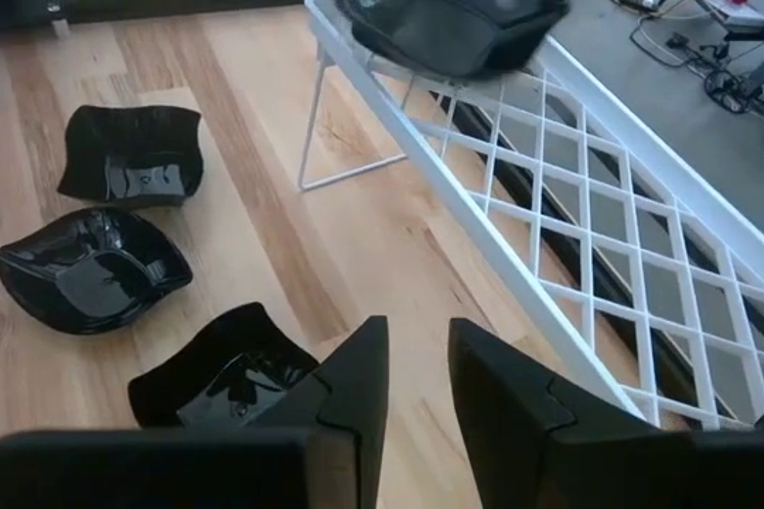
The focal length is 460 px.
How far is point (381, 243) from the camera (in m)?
0.356
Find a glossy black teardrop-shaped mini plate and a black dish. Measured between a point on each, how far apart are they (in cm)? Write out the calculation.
Glossy black teardrop-shaped mini plate: pixel (89, 270), depth ≈ 27.6 cm
Black dish: pixel (461, 40), depth ≈ 21.9 cm
Offset in the image plane ≈ 24.2 cm
Depth offset = 27.6 - 21.9 = 5.7 cm
Straight-line distance = √(offset in the image plane² + depth offset²) = √(24.2² + 5.7²) = 24.9 cm
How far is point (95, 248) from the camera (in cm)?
28.0
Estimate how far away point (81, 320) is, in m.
0.262
